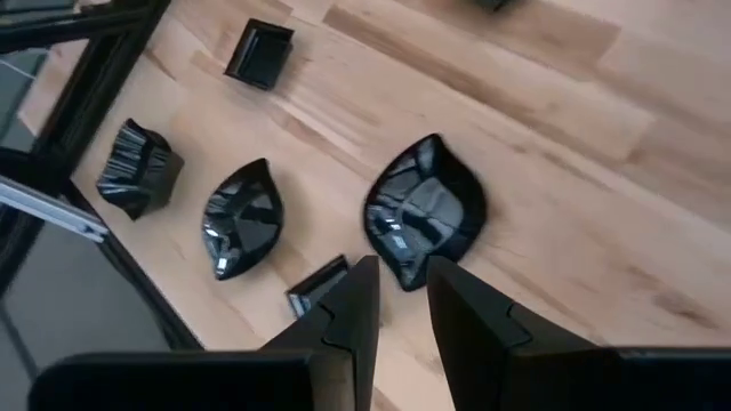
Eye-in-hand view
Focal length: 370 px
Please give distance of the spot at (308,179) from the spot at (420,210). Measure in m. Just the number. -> 0.117
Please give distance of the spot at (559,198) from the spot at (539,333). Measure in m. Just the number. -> 0.212
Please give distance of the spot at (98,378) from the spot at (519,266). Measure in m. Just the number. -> 0.252
